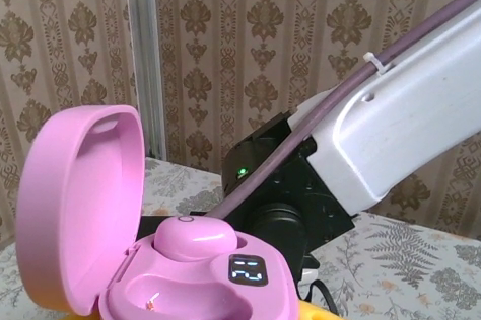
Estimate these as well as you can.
### If the picture stays fixed, which way must the frame move to put the lid in the centre, left or right?
a. left
b. right
a.

### Which way would a fan aimed from the lid at the earbud located at (185,239) push the air, left or right as seen by the camera?
a. left
b. right
b.

